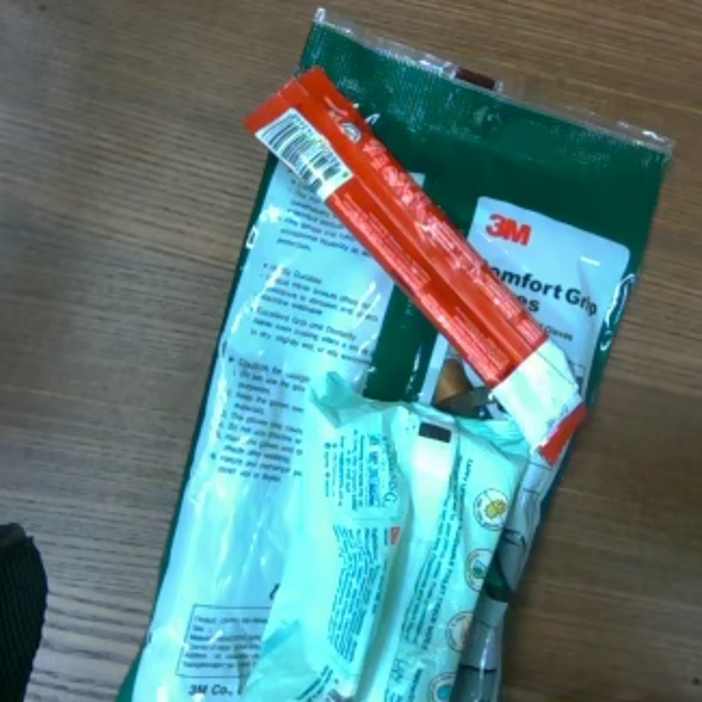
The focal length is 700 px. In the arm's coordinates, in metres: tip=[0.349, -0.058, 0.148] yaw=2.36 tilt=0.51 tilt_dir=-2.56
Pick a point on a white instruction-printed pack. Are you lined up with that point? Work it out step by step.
White instruction-printed pack: pixel (335, 506)
Spot straight below the gripper: (391, 441)
Offset right in the image ≈ -0.017 m
Offset up in the image ≈ -0.020 m
Image right, in the arm's axes = (cos(yaw), sin(yaw)) = (cos(2.36), sin(2.36)) = (-0.710, 0.704)
Image up, in the arm's axes = (-sin(yaw), cos(yaw)) = (-0.704, -0.710)
Move = offset right · image right + offset up · image up = -0.017 · (-0.710, 0.704) + (-0.020) · (-0.704, -0.710) = (0.026, 0.002) m
New position = tip + move = (0.349, -0.058) + (0.026, 0.002) = (0.375, -0.056) m
Length of the move = √(0.026² + 0.002²) = 0.026 m
Lined up (within 0.02 m)? 0.026 ≥ 0.02, so no
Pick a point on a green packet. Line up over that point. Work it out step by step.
Green packet: pixel (541, 178)
Spot straight below the gripper: (391, 441)
Offset right in the image ≈ 0.054 m
Offset up in the image ≈ 0.092 m
Image right, in the arm's axes = (cos(yaw), sin(yaw)) = (cos(2.36), sin(2.36)) = (-0.710, 0.704)
Image up, in the arm's axes = (-sin(yaw), cos(yaw)) = (-0.704, -0.710)
Move = offset right · image right + offset up · image up = 0.054 · (-0.710, 0.704) + 0.092 · (-0.704, -0.710) = (-0.103, -0.027) m
New position = tip + move = (0.349, -0.058) + (-0.103, -0.027) = (0.246, -0.085) m
Length of the move = √((-0.103)² + (-0.027)²) = 0.106 m
Lined up to begin with (within 0.02 m)? 0.106 ≥ 0.02, so no
